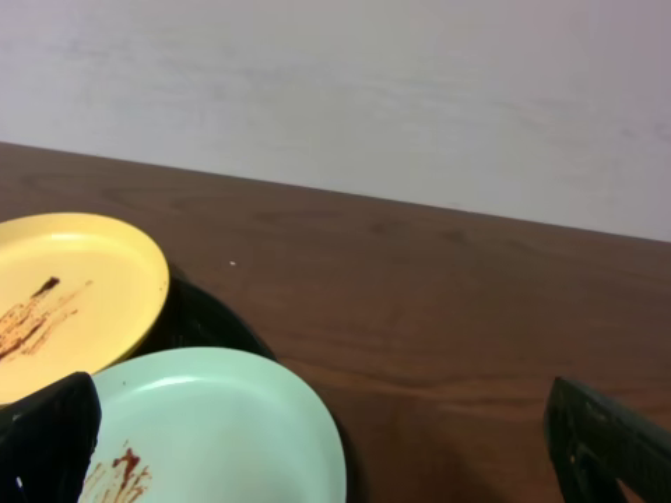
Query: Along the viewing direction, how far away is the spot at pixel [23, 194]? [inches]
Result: Along the camera's viewing axis, the spot at pixel [23, 194] is 21.8 in out.
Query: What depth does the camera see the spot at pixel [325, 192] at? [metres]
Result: The spot at pixel [325, 192] sits 0.615 m from the camera.
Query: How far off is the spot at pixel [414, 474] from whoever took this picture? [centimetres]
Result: The camera sees the spot at pixel [414, 474] at a depth of 27.6 cm.
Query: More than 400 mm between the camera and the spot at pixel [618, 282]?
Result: Yes.
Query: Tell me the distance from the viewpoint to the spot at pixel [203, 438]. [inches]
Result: The distance from the camera to the spot at pixel [203, 438] is 10.3 in.
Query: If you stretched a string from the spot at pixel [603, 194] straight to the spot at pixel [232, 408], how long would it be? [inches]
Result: Taking depth into account, the spot at pixel [603, 194] and the spot at pixel [232, 408] are 20.1 in apart.
